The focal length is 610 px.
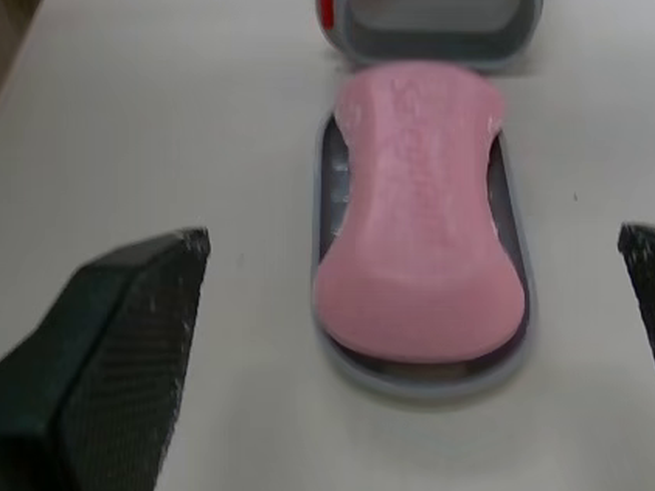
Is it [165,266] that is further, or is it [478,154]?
[478,154]

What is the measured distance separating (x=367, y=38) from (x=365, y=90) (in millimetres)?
40

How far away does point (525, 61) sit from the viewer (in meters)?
0.22

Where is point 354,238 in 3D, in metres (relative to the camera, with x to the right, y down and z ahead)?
(0.006, -0.002, 0.144)

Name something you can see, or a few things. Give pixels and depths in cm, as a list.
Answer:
- grey tray (511, 238): 16.2 cm

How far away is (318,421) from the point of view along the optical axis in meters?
0.14

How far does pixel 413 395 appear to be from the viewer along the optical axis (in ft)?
0.46

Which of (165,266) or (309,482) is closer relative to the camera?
(165,266)

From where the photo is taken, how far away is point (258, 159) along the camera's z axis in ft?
0.63

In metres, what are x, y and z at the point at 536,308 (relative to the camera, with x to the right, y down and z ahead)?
(0.052, 0.016, 0.150)

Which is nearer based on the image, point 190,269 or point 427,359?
point 190,269

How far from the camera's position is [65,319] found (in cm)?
6.7

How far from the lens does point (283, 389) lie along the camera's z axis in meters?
0.14

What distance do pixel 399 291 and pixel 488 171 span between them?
60mm

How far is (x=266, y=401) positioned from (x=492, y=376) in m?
0.05

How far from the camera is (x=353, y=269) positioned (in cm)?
13.9

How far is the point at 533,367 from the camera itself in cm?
14.3

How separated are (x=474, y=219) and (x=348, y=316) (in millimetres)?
39
